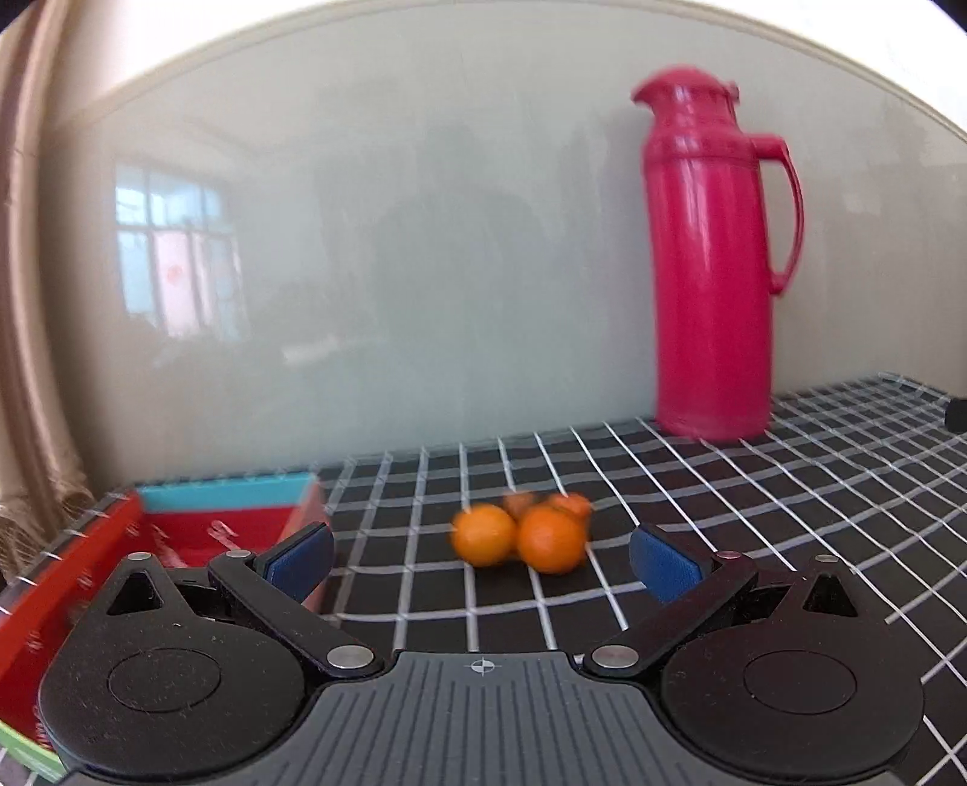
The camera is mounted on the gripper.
Taking x as the pixel column, increasing rightward, which object would argmax over x return: the oranges at <520, 535> or the pink thermos flask at <712, 271>? -> the pink thermos flask
With y measured downward from the top of the image, whose center has the higher y number, the pink thermos flask at <712, 271> or the oranges at <520, 535>? -> the oranges
Pushing the red box at <199, 531> from its right side in the image, would it travel toward the middle or the edge of the photo? -> the edge
Would the pink thermos flask at <712, 271> have a smaller row number than the oranges at <520, 535> in an image array where row 0 is the top? -> yes
